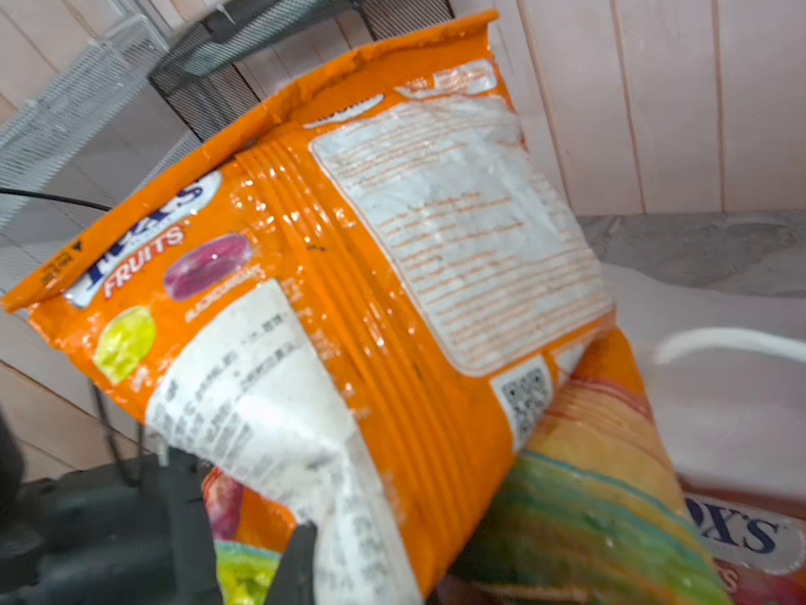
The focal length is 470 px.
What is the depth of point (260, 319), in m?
0.089
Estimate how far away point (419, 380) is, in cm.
8.3
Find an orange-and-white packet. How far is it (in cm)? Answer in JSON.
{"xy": [336, 303], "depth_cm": 9.0}
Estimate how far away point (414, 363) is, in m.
0.084
